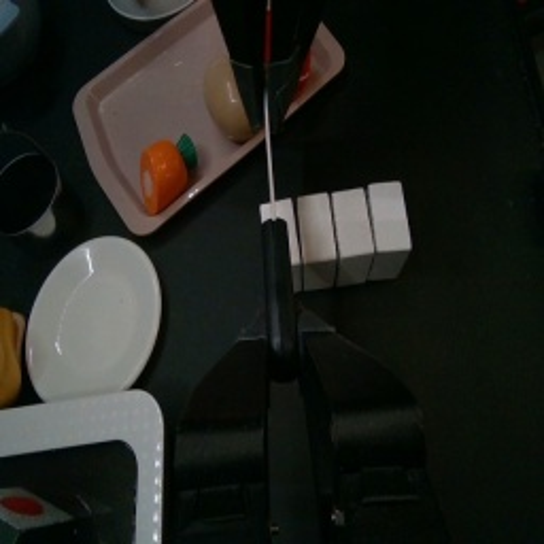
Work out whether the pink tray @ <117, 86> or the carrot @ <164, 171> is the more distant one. That would be the pink tray.
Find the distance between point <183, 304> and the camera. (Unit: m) Roughly 0.262 m.
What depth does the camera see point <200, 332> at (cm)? Estimated at 25.5 cm.
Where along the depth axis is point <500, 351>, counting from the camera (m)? Point <500, 351> sits about 0.233 m away.
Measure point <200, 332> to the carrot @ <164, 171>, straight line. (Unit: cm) Roughly 10.0 cm in a straight line.
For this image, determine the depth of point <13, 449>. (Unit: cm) About 20.5 cm.
